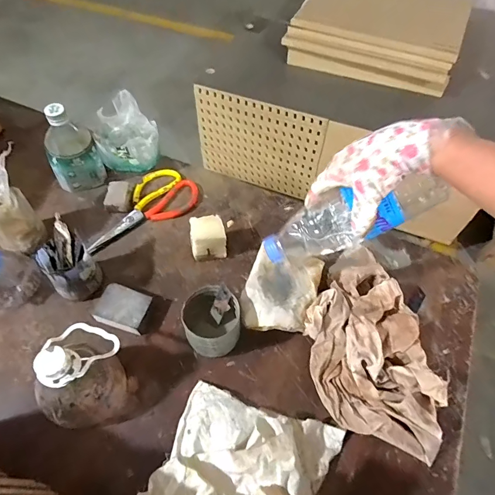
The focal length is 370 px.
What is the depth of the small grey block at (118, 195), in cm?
61.8
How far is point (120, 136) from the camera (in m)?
0.599
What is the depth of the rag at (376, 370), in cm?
48.0
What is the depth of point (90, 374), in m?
0.369
